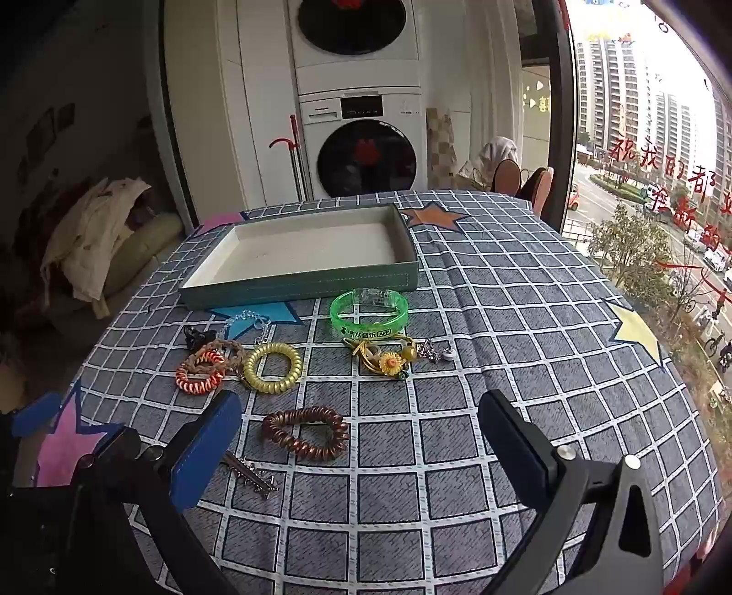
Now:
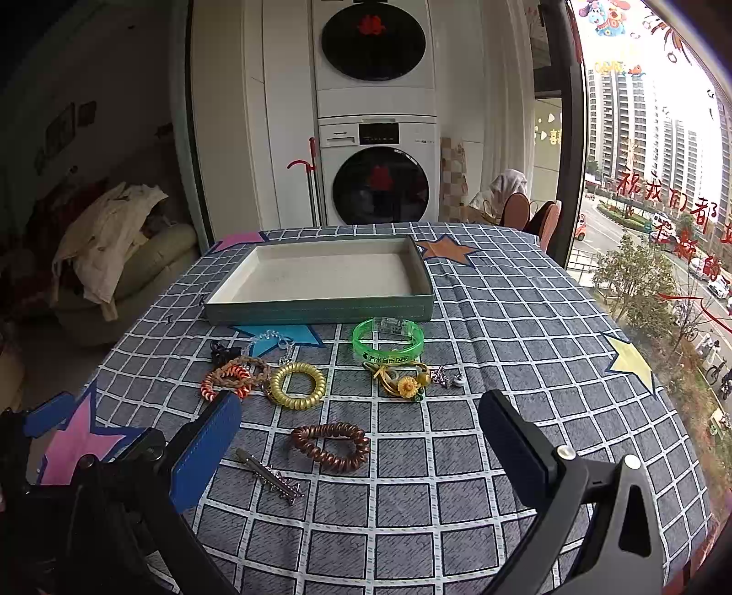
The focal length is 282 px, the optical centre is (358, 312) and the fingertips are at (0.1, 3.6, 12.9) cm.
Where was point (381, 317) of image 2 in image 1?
[362, 288]
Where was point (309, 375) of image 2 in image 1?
[285, 355]
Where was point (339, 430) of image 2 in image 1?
[315, 414]
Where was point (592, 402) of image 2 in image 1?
[597, 375]
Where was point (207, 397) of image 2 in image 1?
[181, 385]
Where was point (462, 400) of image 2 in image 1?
[452, 376]
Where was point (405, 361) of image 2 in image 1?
[387, 335]
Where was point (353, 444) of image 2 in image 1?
[330, 430]
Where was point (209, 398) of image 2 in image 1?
[184, 387]
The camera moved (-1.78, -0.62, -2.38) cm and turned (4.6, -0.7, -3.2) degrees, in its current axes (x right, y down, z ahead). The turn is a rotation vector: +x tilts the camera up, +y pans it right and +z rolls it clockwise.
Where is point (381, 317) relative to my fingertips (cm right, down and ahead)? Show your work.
In image 1: (362, 288)
Lens distortion: small
Corrected for the turn = (362, 288) rotated by (-4.6, 0.7, 3.2) degrees = (366, 311)
Disparity in x = 366 - 381 = -15 px
Pixels from centre = 366 - 358 = 8 px
Depth = (focal length × move right - pixels from centre × move ahead) / disparity = (282 × (-1.78) - 8 × (-2.38)) / (-15) = (-501.96 - (-19.04)) / (-15) = -482.92 / (-15) = 32.2 cm
Right of the camera = (x - centre x) × depth / focal length = (381 - 358) × 32.2 / 282 = 2.6 cm
Down from the camera = (y - centre y) × depth / focal length = (317 - 312) × 32.2 / 282 = 0.6 cm
Offset = (right, down, depth) - fingertips = (2.6, 0.6, 32.2) - (0.1, 3.6, 12.9) = (2.5, -3.0, 19.3) cm
If I closed now, would that point be between the fingertips? no
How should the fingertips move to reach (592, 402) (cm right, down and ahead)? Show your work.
In image 1: (597, 375)
Lens distortion: too large to triangulate
Depth ≈ 20.1 cm
Right of the camera ≈ 23.8 cm
Down from the camera ≈ 9.1 cm
Offset = (right, down, depth) - fingertips = (23.8, 9.1, 20.1) - (0.1, 3.6, 12.9) = (23.7, 5.5, 7.2) cm
If I closed now, would that point be between the fingertips? no
